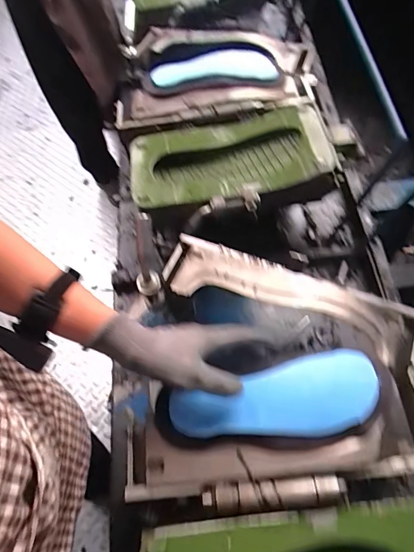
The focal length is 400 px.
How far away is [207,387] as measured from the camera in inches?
17.05

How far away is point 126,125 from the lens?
0.777m

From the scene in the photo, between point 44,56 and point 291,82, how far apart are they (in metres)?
0.940

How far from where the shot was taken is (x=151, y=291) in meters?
0.600

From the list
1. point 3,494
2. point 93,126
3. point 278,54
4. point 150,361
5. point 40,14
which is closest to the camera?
point 3,494

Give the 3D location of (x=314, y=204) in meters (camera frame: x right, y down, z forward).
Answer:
(0.219, -0.144, 0.802)

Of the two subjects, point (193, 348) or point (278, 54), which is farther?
point (278, 54)

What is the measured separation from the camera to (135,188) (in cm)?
68.2

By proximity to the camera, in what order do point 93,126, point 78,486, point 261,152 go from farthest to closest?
1. point 93,126
2. point 261,152
3. point 78,486

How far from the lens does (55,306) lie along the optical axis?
41.8cm

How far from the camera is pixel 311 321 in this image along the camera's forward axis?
2.289ft

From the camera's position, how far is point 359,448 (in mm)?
451

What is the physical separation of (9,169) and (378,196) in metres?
1.733

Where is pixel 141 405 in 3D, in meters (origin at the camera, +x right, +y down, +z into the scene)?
(-0.109, 0.219, 0.663)

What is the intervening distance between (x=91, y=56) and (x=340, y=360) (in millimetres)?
1249

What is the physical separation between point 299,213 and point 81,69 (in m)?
0.949

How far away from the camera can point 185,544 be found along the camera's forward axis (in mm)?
420

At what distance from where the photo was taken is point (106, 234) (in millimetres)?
1638

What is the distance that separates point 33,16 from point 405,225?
1261 millimetres

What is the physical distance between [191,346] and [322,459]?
0.642 feet

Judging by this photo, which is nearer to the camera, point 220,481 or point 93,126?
point 220,481

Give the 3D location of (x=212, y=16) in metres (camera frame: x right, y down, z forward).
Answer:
(0.014, -0.661, 1.016)
